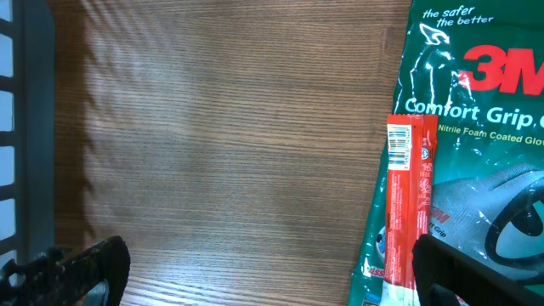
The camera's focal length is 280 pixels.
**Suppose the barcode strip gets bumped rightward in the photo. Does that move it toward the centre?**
No.

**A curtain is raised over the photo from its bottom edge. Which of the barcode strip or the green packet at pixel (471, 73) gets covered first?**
The barcode strip.

